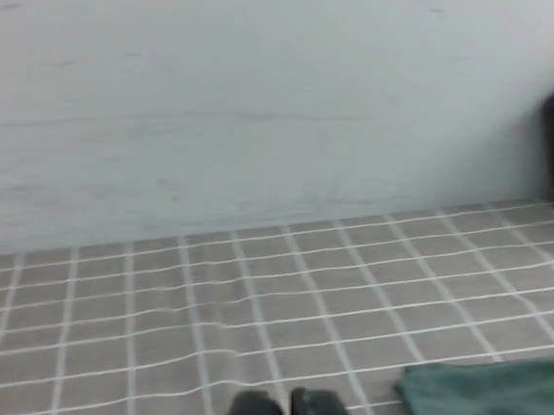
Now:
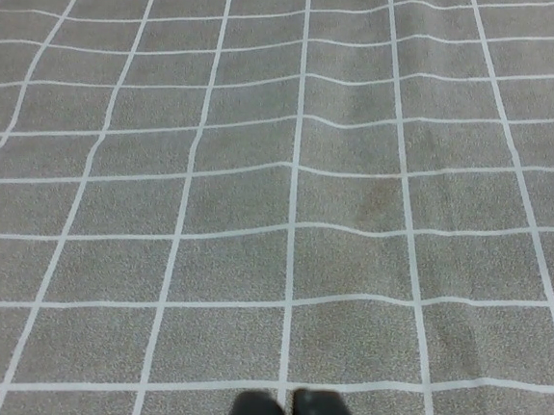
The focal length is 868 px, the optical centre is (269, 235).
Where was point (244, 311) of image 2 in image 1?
out of view
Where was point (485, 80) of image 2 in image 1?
out of view
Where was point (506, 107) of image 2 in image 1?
out of view
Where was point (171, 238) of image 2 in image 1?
out of view
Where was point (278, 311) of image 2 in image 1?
out of view
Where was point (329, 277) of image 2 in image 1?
out of view
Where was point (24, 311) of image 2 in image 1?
out of view
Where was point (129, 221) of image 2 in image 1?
out of view
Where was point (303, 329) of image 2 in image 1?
out of view
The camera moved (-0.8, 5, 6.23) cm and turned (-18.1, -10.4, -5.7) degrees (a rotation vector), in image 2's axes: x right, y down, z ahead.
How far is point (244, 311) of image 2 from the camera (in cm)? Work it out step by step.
Same point in image 1: out of view, so can't triangulate
Estimated depth ≈ 31.6 cm
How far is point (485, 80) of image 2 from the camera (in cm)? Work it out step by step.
Same point in image 1: out of view, so can't triangulate
Estimated depth ≈ 42.7 cm
